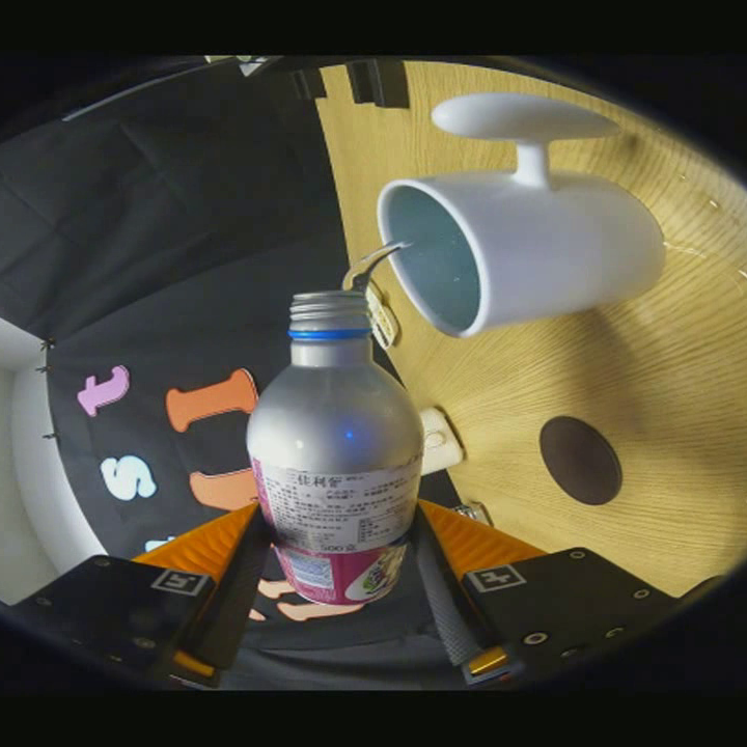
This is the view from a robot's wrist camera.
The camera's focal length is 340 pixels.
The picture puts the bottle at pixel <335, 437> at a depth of 9.5 cm.
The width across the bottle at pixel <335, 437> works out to 5.7 cm.
